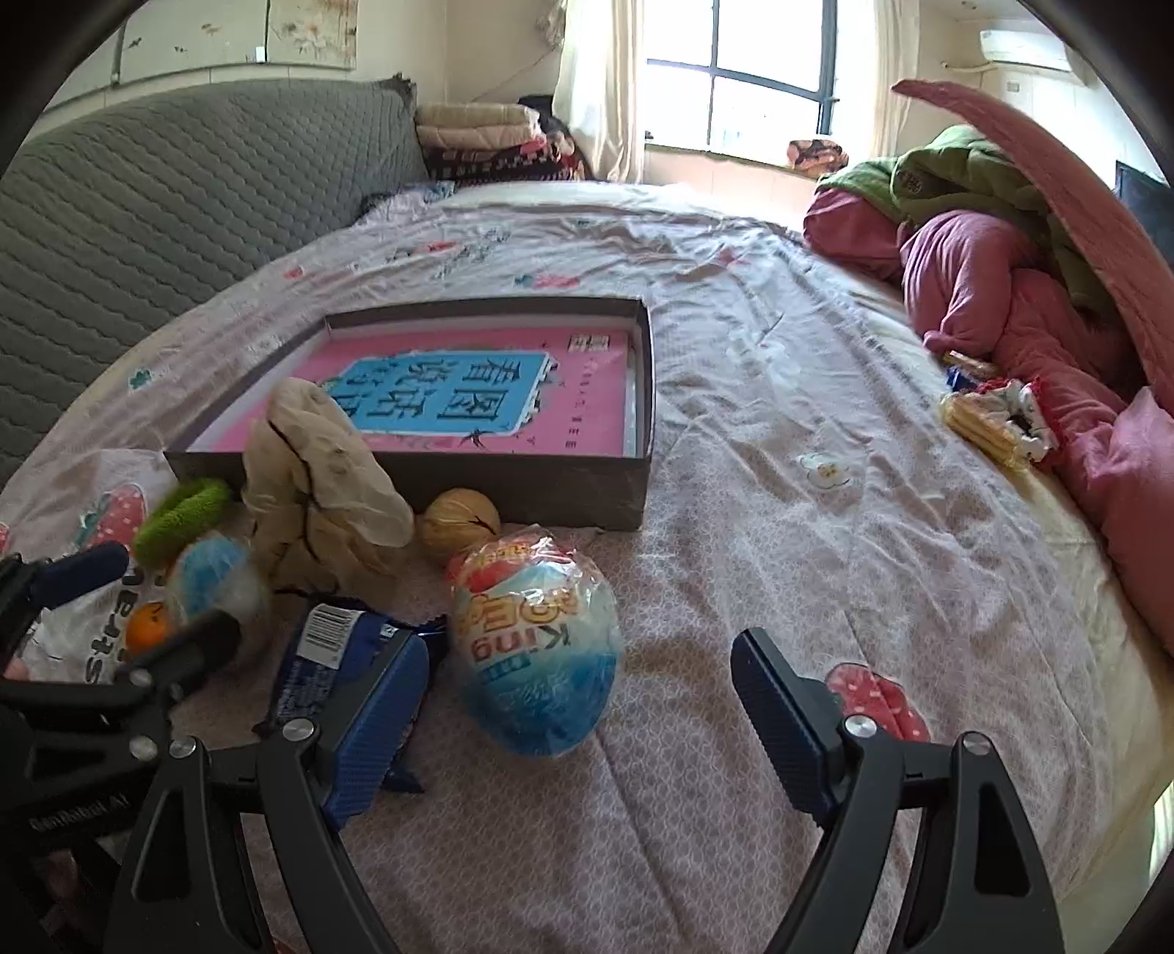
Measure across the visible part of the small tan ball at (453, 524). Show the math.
True size ≈ 3.3 cm
Opposite edges: (420, 542), (492, 503)
Size in pixels = √((492 − 420)² + (542 − 503)²) = 82 px
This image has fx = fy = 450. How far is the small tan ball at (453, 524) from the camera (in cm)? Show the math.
Depth = focal length × true size ÷ size in pixels = 450 × 3.3 ÷ 82 = 18.1 cm
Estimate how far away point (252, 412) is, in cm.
27.6
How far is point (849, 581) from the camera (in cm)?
17.8
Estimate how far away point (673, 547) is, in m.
0.19
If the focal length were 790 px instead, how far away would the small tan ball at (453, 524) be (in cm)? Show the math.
Depth = focal length × true size ÷ size in pixels = 790 × 3.3 ÷ 82 = 31.8 cm
